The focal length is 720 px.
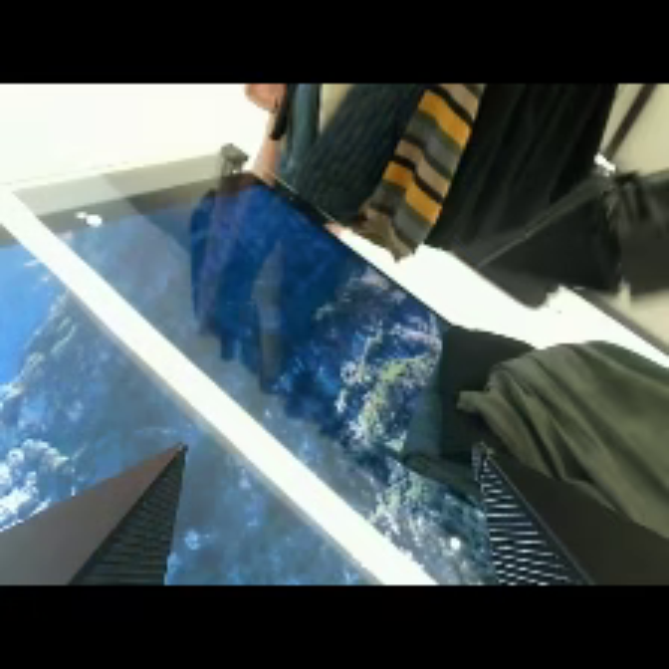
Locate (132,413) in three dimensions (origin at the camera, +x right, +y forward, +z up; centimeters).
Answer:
(-18.9, 75.1, -7.1)

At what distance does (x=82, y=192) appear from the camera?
1.02 meters

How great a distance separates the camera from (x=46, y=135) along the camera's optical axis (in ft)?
3.60

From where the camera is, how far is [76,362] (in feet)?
2.56

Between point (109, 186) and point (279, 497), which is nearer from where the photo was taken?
point (279, 497)

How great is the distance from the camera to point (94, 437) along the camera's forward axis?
713mm

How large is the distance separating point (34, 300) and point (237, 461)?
31.1 centimetres

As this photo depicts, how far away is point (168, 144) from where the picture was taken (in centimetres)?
118.8

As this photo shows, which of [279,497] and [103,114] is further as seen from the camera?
[103,114]

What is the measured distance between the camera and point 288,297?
98.1cm

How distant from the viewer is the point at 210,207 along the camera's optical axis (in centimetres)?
108.6

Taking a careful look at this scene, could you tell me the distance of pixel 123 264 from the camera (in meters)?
0.93

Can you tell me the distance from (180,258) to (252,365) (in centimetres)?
21.1

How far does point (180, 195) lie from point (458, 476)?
23.53 inches

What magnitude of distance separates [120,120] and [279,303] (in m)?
0.48

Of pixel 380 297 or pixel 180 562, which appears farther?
pixel 380 297

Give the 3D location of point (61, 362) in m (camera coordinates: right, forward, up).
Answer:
(-0.272, 0.773, -0.019)

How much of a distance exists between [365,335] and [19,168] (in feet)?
1.78

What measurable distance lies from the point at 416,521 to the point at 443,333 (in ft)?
1.13

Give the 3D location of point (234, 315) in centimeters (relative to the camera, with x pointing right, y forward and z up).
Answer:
(-10.2, 92.0, 3.9)

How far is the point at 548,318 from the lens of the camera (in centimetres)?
114.7
